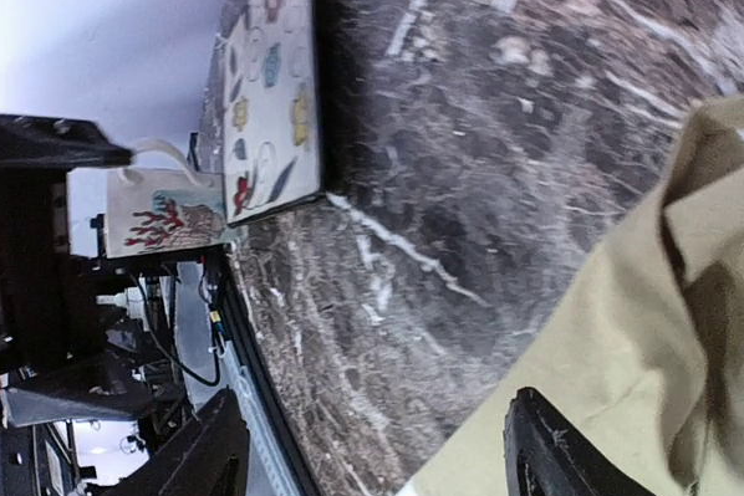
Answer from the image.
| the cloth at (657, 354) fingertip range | 7.6 cm |
